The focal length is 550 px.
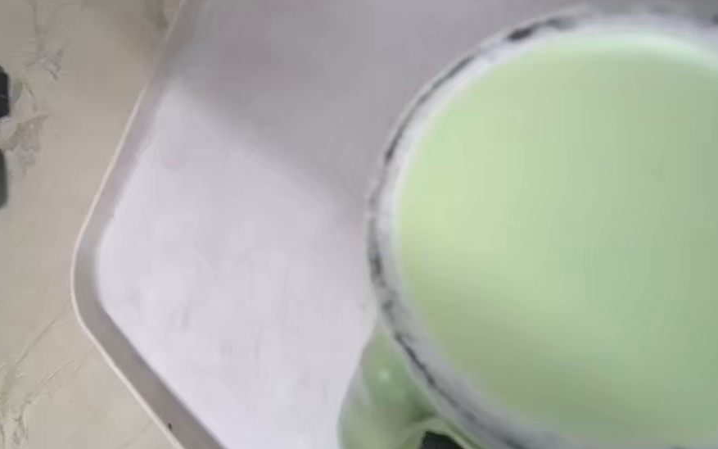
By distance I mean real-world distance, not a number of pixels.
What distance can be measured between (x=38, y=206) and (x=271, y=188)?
0.173 m

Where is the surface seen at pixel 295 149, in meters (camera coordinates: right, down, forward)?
(-0.026, -0.028, 0.225)

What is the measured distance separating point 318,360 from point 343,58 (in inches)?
4.23

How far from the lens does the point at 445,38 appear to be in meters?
0.206

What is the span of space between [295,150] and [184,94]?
0.240ft

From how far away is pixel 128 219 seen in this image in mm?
260

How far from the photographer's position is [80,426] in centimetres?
25.4

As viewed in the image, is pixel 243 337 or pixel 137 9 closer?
pixel 243 337

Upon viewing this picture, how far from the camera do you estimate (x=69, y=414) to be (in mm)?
259

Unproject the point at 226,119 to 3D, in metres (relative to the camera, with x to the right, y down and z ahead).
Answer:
(-0.059, -0.044, 0.242)

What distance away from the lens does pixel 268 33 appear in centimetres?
24.0

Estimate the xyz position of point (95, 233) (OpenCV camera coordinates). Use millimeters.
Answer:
(-133, 6, 261)

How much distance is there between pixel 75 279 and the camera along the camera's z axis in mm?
255

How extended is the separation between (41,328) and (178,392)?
4.37 inches

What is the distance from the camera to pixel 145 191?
0.258 m

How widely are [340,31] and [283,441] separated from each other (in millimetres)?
147

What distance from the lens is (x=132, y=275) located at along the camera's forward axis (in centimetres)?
25.2

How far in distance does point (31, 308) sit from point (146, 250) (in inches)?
3.93

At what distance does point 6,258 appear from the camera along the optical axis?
305mm
